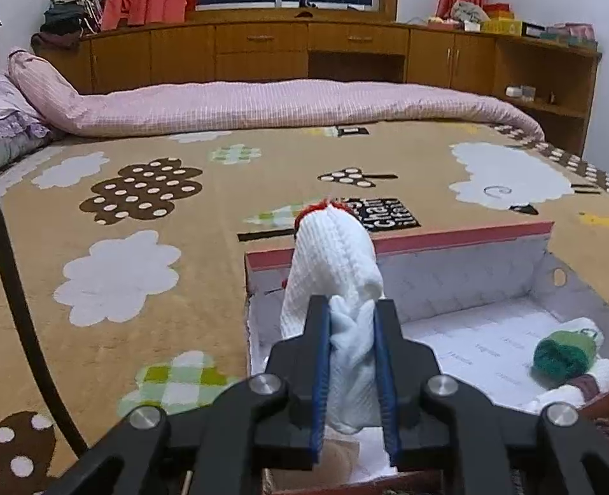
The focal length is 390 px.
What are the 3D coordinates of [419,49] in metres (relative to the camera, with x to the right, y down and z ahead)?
(0.664, -1.162, 2.012)

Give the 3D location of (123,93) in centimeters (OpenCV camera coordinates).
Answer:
(-67.0, -53.3, 122.9)

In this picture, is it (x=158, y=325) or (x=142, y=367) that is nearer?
(x=142, y=367)

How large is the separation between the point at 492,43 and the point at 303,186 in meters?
1.93

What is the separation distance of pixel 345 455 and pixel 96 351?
0.24 meters

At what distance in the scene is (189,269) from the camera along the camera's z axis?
0.42m

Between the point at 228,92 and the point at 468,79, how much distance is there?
5.146 feet

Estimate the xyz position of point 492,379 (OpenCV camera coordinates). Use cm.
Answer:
(14.3, 10.6, 26.7)

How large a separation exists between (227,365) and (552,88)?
2.27m

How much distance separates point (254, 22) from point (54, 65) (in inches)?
49.18

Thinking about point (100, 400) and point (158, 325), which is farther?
point (158, 325)

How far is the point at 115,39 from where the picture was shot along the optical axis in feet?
5.91

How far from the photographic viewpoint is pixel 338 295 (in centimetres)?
12.5

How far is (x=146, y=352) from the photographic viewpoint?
0.31 meters

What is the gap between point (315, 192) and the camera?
0.59m

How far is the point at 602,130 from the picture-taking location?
147.8 centimetres

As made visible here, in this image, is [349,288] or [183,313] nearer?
[349,288]

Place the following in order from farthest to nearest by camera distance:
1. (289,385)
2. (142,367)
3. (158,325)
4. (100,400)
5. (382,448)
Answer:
(158,325), (142,367), (100,400), (382,448), (289,385)

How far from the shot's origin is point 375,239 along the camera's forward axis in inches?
11.40

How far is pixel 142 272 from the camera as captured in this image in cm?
41.7

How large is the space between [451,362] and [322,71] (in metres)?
2.13

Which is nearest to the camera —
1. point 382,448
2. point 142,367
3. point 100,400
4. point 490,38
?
point 382,448

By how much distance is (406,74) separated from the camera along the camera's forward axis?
82.92 inches
